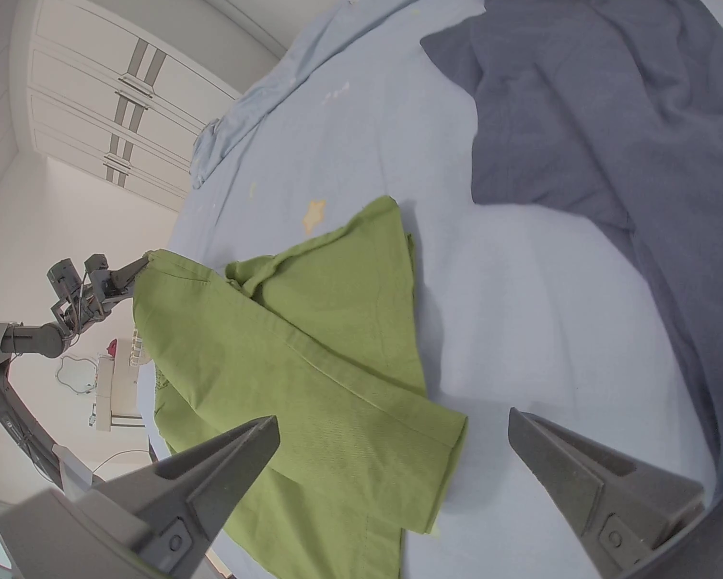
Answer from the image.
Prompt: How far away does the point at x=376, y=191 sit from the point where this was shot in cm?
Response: 19.1 centimetres

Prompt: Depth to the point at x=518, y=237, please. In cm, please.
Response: 11.2 centimetres

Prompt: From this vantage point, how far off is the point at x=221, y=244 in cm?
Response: 40.8 centimetres

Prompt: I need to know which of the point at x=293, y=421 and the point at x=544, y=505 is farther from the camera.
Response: the point at x=293, y=421

